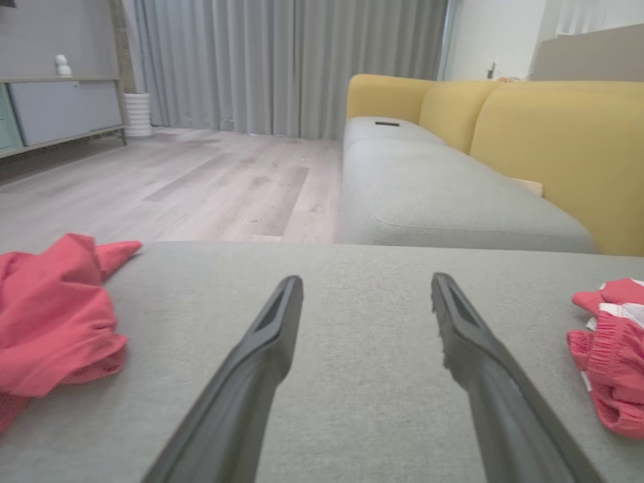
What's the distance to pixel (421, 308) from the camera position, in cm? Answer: 33.4 cm.
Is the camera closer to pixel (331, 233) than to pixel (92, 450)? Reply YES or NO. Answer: NO.
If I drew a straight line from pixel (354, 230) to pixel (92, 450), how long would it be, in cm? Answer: 66.0 cm.
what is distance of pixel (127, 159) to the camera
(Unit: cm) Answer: 244.3 cm.
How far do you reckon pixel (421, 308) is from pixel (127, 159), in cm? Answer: 263.3 cm.
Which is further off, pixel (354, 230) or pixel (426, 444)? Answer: Pixel (354, 230).
